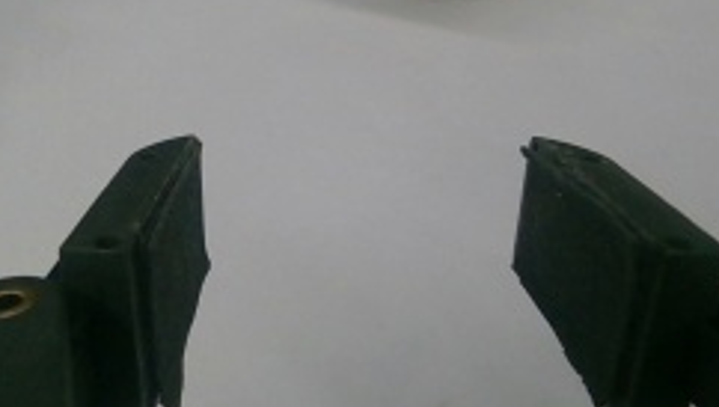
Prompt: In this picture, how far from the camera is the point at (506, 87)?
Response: 24.6 cm

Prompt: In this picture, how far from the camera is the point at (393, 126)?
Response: 24.4 cm

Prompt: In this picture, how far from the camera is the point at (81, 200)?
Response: 24.9 cm

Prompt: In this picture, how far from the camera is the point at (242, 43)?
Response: 30.3 cm

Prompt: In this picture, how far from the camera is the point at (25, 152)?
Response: 27.8 cm

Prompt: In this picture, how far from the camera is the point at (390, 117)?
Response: 24.7 cm

